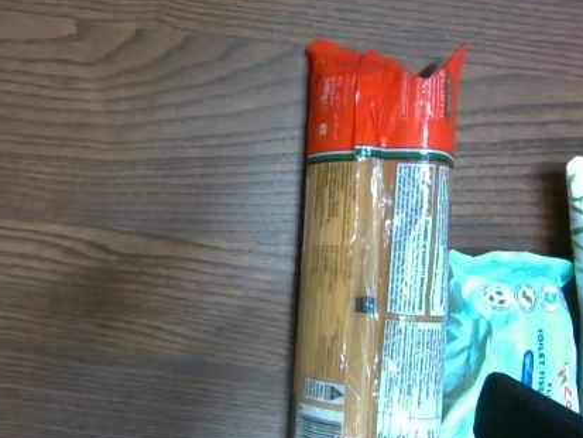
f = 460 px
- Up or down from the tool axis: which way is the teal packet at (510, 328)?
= down
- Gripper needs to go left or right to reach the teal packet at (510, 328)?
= right
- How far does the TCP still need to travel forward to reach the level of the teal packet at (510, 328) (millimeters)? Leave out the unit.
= 126
